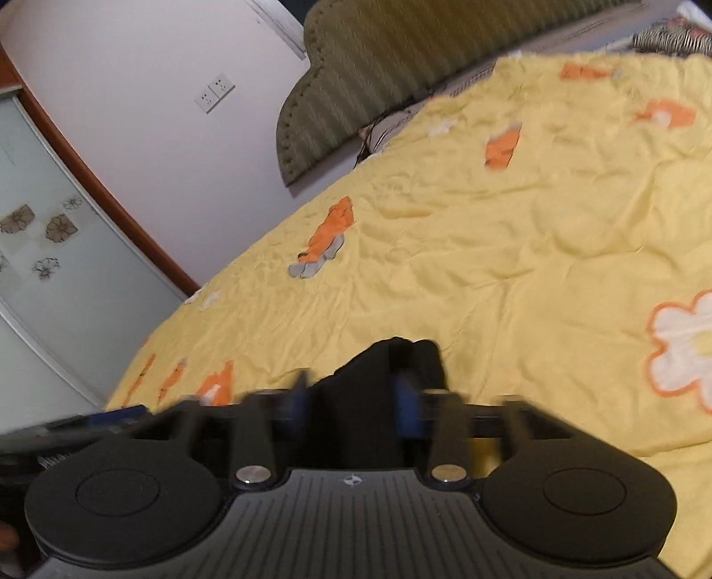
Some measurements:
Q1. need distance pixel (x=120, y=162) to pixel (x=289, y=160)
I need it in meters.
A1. 0.88

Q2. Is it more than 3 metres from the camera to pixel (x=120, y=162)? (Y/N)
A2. N

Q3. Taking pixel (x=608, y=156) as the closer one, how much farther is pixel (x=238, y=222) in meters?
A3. 1.25

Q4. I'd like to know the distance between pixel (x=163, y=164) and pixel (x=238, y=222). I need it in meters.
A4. 0.47

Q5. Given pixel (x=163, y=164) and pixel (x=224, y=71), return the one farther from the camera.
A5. pixel (x=163, y=164)

